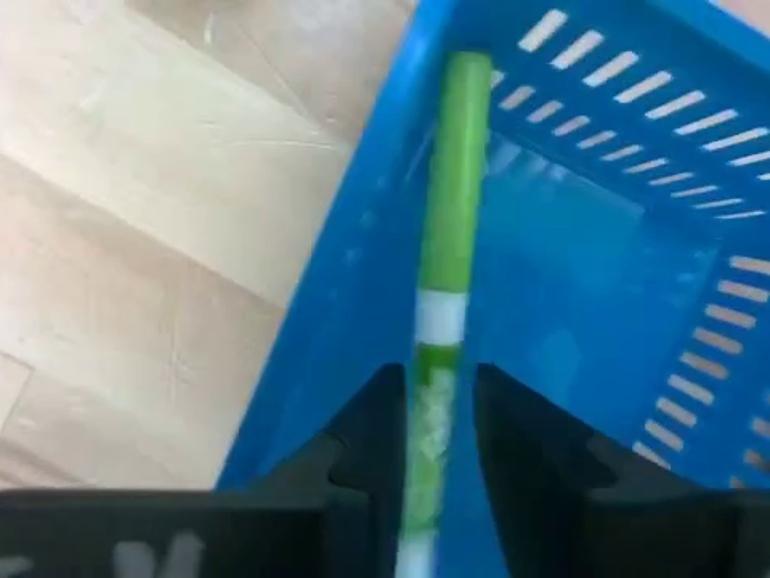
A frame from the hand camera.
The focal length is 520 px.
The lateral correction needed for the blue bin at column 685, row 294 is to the right.
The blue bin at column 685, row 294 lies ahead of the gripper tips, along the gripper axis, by 3.7 centimeters.
